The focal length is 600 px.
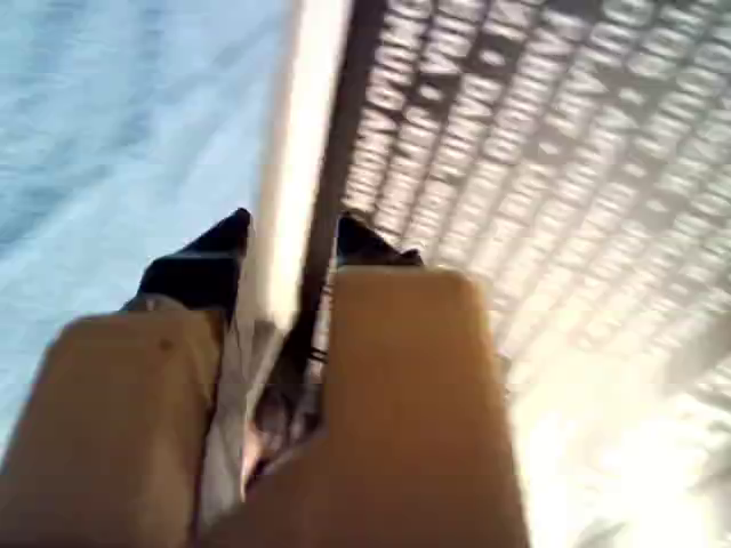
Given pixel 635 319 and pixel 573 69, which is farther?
pixel 635 319

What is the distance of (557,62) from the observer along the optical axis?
533 mm

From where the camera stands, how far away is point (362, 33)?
0.559 meters

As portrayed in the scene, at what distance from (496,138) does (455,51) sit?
105mm

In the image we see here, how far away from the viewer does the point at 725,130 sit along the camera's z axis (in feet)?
1.776

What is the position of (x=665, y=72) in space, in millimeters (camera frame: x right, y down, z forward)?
(279, -183, 515)

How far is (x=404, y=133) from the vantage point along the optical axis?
63.7 centimetres

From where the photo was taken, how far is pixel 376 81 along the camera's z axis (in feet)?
1.958

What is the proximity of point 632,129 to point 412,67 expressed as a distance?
0.216 m

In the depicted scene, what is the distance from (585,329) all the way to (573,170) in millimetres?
275

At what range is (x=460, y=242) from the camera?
29.21 inches

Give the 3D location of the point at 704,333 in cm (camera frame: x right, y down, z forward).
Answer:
(45.9, 6.4, 75.6)

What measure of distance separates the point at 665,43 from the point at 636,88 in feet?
0.146

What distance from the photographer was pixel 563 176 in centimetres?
62.7

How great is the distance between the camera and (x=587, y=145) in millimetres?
590

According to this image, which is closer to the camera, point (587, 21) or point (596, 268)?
point (587, 21)

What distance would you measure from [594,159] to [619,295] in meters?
0.218

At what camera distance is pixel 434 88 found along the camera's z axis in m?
0.586

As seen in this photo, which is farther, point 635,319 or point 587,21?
point 635,319

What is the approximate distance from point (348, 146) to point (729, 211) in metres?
0.401

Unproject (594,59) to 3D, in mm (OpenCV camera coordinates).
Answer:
(221, -197, 523)
